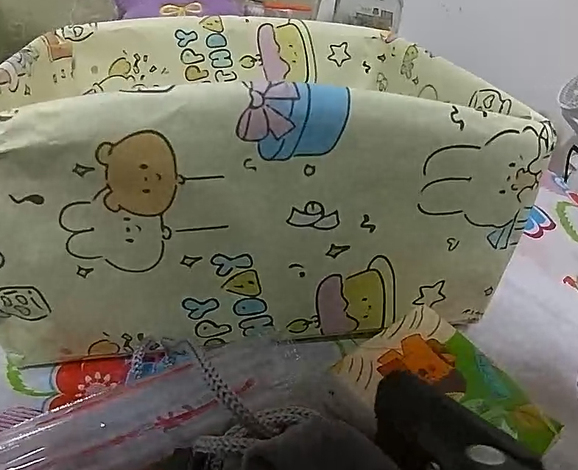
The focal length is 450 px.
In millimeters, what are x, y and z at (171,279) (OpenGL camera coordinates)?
(-35, -13, -132)

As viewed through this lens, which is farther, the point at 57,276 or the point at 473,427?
the point at 57,276

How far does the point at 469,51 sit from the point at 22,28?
653mm

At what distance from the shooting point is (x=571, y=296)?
0.740ft

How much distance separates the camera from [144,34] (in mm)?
219

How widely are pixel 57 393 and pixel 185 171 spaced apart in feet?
0.312

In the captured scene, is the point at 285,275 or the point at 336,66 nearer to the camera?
the point at 285,275

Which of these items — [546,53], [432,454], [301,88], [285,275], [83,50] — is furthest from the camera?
[546,53]

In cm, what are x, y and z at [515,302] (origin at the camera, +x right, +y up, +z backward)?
(11.7, -2.9, -21.2)

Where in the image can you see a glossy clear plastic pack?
(118, 443)

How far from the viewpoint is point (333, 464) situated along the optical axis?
6.9 cm

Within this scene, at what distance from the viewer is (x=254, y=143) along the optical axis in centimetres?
11.3

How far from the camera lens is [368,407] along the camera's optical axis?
125 millimetres

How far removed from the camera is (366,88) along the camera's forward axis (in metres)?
0.261

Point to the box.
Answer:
(236, 214)

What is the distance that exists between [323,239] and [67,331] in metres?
0.087

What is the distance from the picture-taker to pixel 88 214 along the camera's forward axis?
112 millimetres

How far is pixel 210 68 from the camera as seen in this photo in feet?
0.781

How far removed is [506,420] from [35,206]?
152 millimetres
